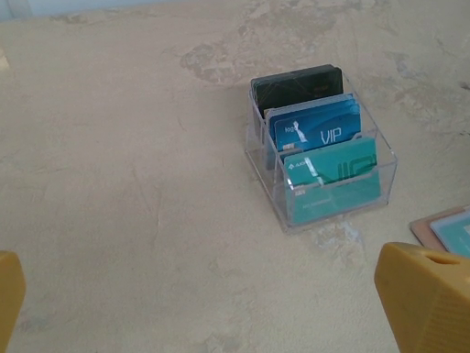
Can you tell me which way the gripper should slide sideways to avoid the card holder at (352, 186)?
Left.
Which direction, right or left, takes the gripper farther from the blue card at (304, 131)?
Left.
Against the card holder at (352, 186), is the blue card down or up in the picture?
Up.
